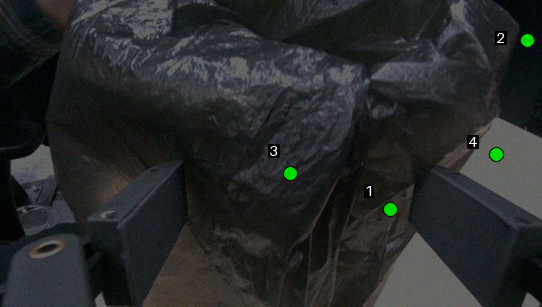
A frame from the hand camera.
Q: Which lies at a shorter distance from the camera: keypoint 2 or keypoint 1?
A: Keypoint 1.
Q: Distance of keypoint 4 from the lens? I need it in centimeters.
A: Approximately 37.4 cm.
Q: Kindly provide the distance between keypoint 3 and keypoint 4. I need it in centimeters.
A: Approximately 42.1 cm.
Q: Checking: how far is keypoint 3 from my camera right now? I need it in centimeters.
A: Approximately 8.0 cm.
